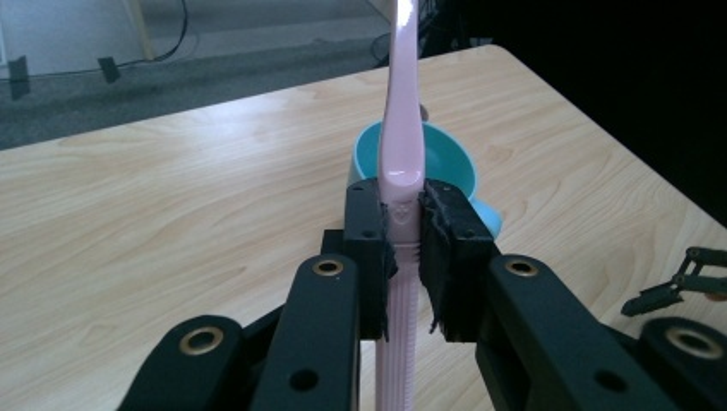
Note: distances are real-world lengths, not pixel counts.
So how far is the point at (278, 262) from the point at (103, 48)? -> I'd say 152.9 cm.
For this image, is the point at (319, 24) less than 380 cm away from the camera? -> Yes
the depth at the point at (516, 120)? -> Looks like 49.2 cm.
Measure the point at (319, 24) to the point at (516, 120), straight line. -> 163.5 cm
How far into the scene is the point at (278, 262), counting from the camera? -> I'd estimate 30.0 cm.
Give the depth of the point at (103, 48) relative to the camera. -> 136.8 cm, roughly.
